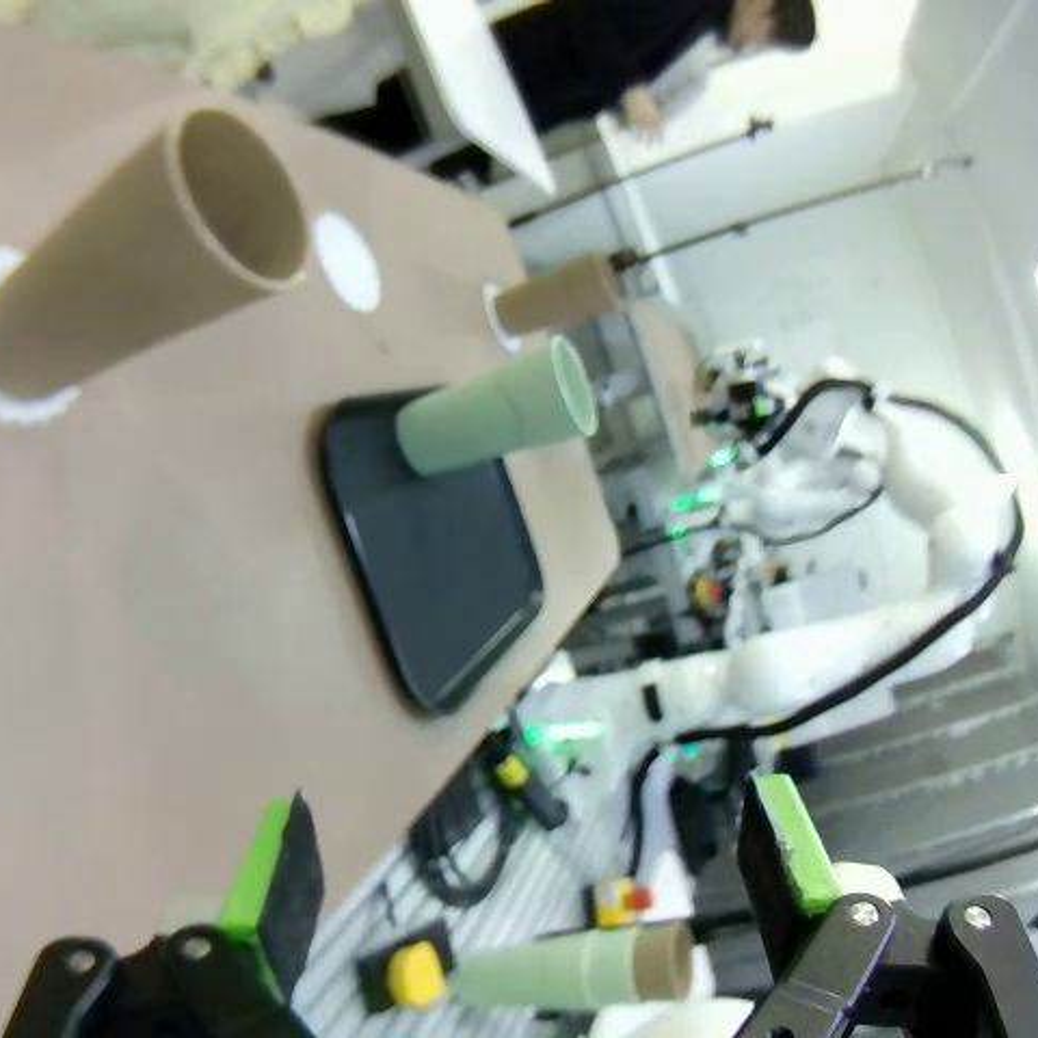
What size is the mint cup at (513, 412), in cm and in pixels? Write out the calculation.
Physical span ≈ 17.6 cm
Edge pixels: (407, 462), (587, 378)
Span in the image = √((587 - 407)² + (462 - 378)²) = 199 px
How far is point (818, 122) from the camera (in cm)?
358.0
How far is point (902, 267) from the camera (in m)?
4.188
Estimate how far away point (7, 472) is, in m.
0.332
